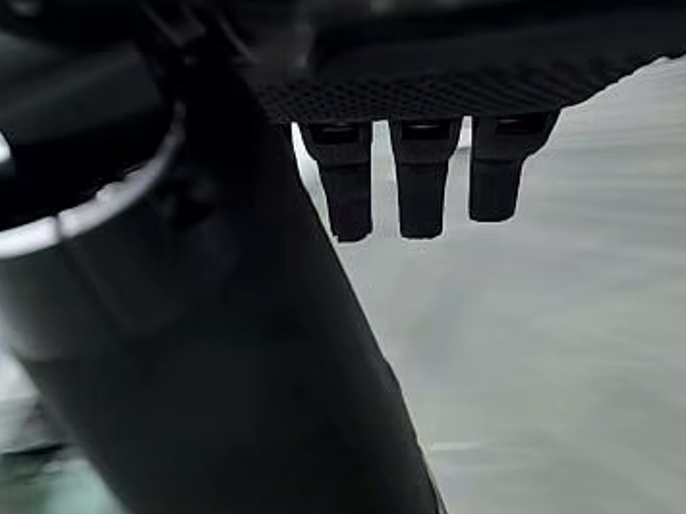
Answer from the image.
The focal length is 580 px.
Find the distance between the surface at (379, 435) and the camera.
a) 0.04m
b) 0.02m
c) 0.15m
d) 0.08m
d) 0.08m
Find the distance between the surface at (344, 72) and the camera.
a) 0.02m
b) 0.03m
c) 0.07m
c) 0.07m
Find the distance between the surface at (228, 2) and the camera.
a) 0.06m
b) 0.03m
a) 0.06m
Find the distance between the surface at (565, 93) and the camera.
a) 0.01m
b) 0.07m
c) 0.04m
d) 0.02m
b) 0.07m
Find the distance between the surface at (157, 171) and the camera.
a) 0.01m
b) 0.06m
c) 0.03m
d) 0.02m
b) 0.06m
Find the distance between the surface at (310, 482) and the camera.
a) 0.12m
b) 0.04m
c) 0.21m
d) 0.07m
d) 0.07m
For this image, determine the depth of the surface at (277, 26).
a) 0.21m
b) 0.11m
c) 0.06m
d) 0.03m
c) 0.06m
